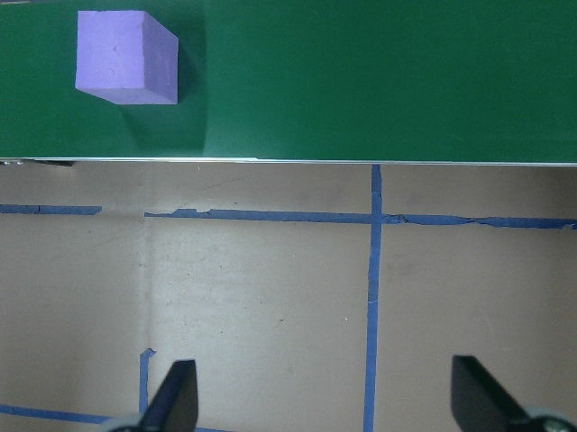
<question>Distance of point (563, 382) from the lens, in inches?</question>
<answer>15.9 in</answer>
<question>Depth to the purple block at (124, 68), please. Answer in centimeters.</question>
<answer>30.8 cm</answer>
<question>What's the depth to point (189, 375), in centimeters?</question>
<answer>13.6 cm</answer>
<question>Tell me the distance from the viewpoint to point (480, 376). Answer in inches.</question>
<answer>5.0 in</answer>
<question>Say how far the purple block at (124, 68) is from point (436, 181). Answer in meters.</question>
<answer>0.298 m</answer>
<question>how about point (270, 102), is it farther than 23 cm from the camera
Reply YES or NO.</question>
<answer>YES</answer>
